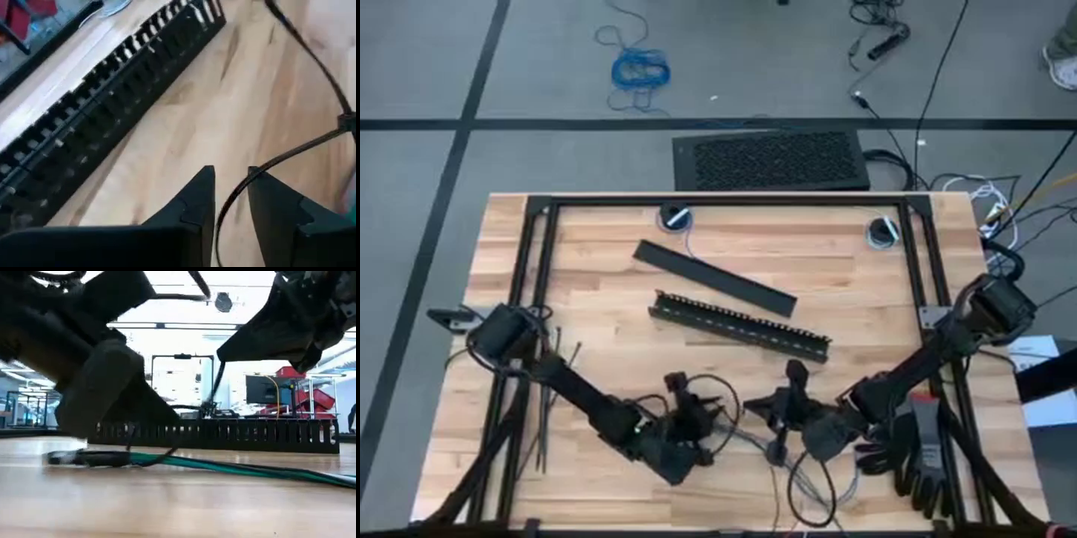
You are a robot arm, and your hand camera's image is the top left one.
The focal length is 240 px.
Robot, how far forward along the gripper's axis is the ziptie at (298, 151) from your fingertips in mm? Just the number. 38
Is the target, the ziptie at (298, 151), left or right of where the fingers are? right
